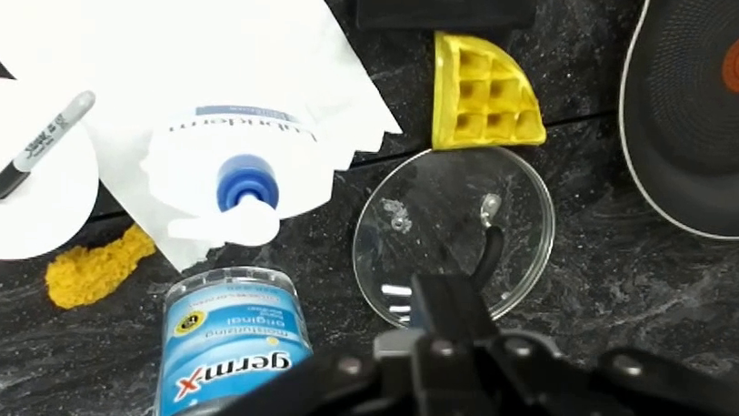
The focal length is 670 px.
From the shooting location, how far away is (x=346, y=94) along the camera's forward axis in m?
0.488

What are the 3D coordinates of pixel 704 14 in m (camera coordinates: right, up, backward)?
(0.250, 0.145, -0.532)

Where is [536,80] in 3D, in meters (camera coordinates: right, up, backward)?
(0.126, 0.096, -0.524)

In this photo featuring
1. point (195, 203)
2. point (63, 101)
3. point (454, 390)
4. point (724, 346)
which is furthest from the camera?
point (724, 346)

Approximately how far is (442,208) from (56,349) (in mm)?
325

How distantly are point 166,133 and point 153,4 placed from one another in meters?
0.130

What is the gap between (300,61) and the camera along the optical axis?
0.472 metres

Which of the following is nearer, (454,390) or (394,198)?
(454,390)

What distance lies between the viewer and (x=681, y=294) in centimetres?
63.6

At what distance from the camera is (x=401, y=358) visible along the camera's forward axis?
131mm

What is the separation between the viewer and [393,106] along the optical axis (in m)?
0.502

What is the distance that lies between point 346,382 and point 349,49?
0.392 metres

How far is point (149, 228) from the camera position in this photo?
479mm

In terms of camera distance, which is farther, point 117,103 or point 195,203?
point 117,103

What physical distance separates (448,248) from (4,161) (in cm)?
34.2

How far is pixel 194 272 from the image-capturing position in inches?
19.96

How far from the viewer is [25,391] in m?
0.505
